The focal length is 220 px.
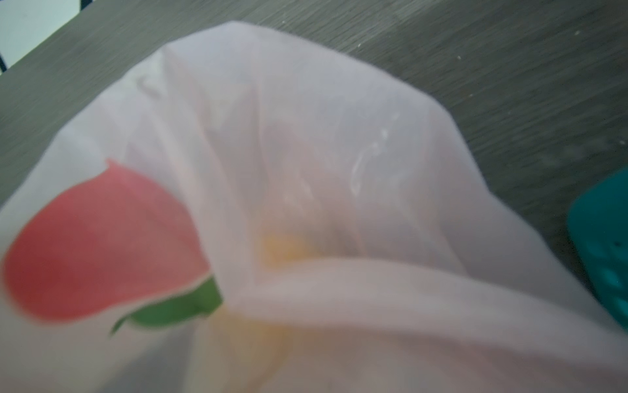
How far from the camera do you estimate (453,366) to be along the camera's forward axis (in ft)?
0.214

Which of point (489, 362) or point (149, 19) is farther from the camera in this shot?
point (149, 19)

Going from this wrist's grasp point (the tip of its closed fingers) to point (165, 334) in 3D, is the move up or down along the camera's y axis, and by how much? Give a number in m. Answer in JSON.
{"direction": "down", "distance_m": 0.046}

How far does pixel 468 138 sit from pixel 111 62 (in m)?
0.315

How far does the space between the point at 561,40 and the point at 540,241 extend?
0.330ft

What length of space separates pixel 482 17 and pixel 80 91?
347 mm

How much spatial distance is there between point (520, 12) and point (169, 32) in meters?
0.260

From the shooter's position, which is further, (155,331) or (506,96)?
(155,331)

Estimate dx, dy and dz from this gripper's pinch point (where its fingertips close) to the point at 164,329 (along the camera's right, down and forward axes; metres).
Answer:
(-0.102, 0.043, 0.072)

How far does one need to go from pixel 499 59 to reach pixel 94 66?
0.347 m

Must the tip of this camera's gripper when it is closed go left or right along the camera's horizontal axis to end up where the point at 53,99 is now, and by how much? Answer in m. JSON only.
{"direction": "left", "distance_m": 0.269}

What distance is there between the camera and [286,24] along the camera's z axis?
0.165 metres

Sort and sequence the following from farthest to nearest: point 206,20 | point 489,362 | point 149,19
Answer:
point 149,19 > point 206,20 > point 489,362

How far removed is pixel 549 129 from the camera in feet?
0.367

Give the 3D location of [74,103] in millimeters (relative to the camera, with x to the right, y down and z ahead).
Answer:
(-232, -91, 225)

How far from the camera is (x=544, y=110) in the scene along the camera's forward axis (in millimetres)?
114

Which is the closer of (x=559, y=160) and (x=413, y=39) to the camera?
(x=559, y=160)

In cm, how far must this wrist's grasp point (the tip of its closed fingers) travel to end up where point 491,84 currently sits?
15.6

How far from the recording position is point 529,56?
0.392ft

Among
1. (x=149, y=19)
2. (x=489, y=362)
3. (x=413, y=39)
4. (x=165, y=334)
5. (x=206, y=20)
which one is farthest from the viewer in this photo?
(x=149, y=19)

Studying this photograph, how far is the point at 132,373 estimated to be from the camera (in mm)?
63

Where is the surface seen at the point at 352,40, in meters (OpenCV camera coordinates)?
(0.035, -0.100, 0.149)

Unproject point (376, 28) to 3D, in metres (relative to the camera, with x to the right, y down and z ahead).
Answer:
(0.051, -0.106, 0.146)

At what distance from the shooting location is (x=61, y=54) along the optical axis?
25.2 cm

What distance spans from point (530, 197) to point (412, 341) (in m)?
0.091

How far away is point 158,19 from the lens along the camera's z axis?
0.210m

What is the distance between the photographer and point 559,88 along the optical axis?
113 mm
